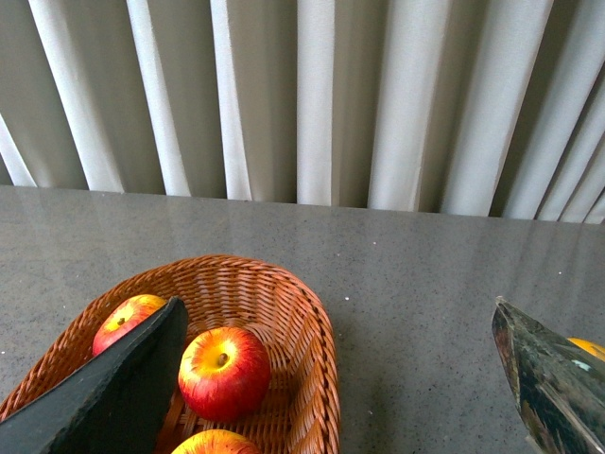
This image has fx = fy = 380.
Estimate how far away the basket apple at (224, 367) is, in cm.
27.6
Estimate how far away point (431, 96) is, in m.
0.55
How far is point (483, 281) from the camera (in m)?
0.50
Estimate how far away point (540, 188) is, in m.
0.62
